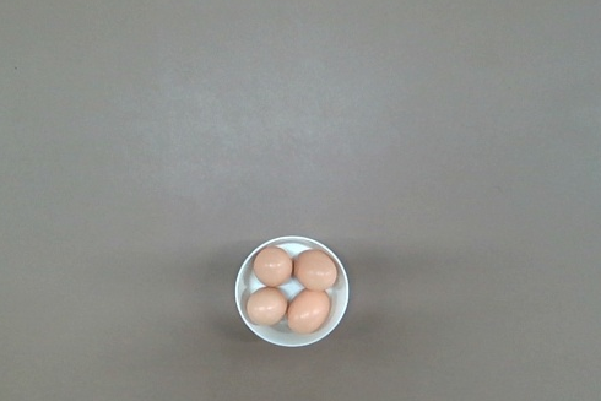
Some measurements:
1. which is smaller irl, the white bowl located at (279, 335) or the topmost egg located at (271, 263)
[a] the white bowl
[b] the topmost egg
b
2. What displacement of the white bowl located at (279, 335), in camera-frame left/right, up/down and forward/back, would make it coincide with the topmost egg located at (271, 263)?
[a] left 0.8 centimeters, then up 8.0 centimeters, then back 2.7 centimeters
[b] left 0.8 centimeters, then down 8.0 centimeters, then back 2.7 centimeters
a
